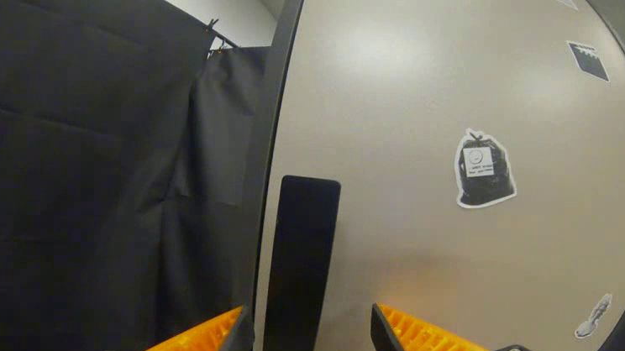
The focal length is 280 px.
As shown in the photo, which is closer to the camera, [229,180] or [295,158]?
[295,158]

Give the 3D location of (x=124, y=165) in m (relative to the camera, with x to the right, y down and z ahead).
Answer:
(-0.587, -0.045, 0.696)

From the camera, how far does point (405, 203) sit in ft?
0.502

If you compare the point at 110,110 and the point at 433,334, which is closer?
the point at 433,334

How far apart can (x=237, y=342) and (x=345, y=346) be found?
87mm

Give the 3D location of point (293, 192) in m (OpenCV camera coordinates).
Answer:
(-0.009, 0.010, 0.132)

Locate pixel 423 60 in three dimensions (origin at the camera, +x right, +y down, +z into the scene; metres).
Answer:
(0.077, -0.091, 0.159)

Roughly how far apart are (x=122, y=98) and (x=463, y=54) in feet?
3.002

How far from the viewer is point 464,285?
0.137 meters

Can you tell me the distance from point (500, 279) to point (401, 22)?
21.8cm

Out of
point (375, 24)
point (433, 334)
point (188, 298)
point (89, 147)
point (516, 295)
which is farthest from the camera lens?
point (188, 298)

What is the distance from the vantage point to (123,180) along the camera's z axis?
0.684m

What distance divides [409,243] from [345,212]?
45 millimetres

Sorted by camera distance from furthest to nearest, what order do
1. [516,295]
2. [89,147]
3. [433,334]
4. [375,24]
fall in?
[89,147]
[375,24]
[516,295]
[433,334]

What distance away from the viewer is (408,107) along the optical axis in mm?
159

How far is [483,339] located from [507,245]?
8.0cm

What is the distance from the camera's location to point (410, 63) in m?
0.162

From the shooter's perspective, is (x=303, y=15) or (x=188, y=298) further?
(x=188, y=298)

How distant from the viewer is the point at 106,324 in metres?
0.497

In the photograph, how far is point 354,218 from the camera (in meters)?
0.160

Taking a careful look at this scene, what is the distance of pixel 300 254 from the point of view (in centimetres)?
12.8

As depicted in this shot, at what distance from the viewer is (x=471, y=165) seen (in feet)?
0.476

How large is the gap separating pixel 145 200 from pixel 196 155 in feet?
0.822
